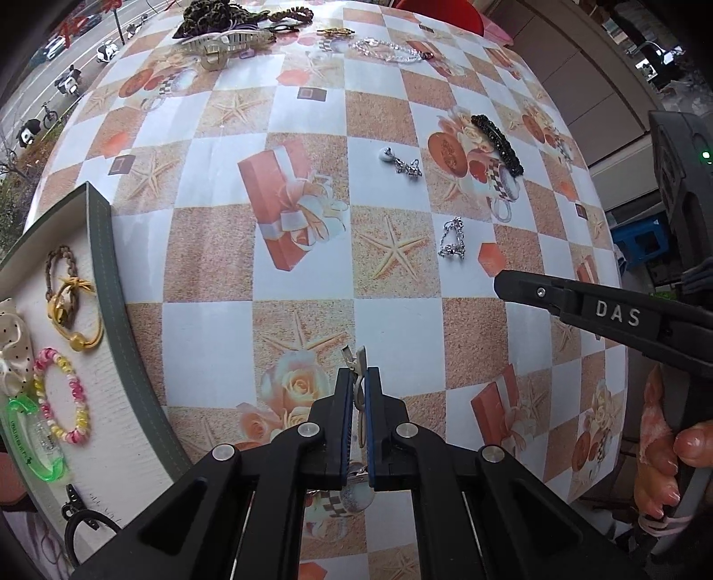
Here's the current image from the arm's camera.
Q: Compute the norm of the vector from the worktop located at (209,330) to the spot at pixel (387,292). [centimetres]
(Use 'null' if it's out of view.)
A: About 11.8 cm
